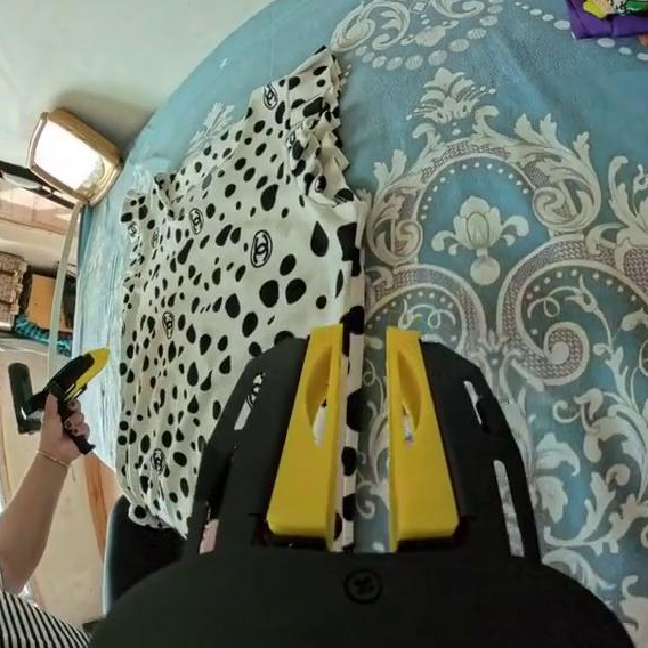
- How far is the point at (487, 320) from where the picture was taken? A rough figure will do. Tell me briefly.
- About 9 inches.
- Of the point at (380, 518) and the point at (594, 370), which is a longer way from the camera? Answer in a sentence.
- That would be the point at (380, 518).
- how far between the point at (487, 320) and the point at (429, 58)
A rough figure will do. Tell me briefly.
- roughly 13 inches
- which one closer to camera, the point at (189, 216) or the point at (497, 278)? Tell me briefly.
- the point at (497, 278)
